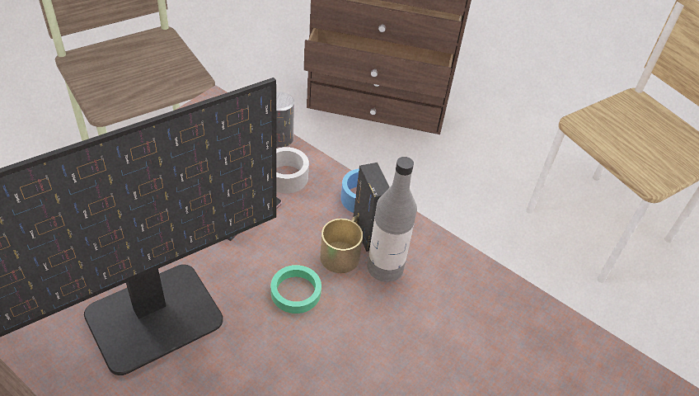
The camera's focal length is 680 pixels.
**Question:** Of the point at <139, 105> and the mug located at <341, 239>, is the latter farther from the camera? Reply YES or NO.
**Answer:** NO

**Question:** Is the box located at <368, 198> in front of the point at <191, 153>, as seen from the camera? Reply YES or NO.
**Answer:** NO

**Question:** Is the point at <55, 364> less than 0.9 metres away from where the picture was taken? Reply YES or NO.
**Answer:** NO

